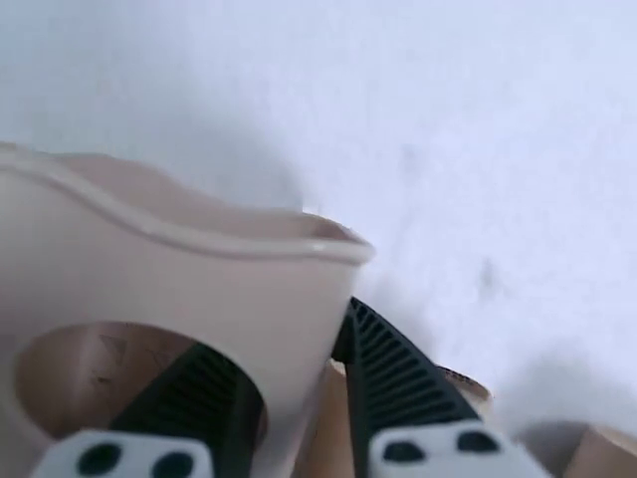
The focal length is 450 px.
Q1. Let me know the depth of the point at [396, 319]. Reply in plain English.
A1. About 0.17 m.

Q2. Is the point at [425, 408] in excess of 0.046 m from the lens?
A2. yes

Q3. Range to the point at [575, 24]? Reply in plain English.
A3. The camera is 0.15 m from the point at [575, 24].

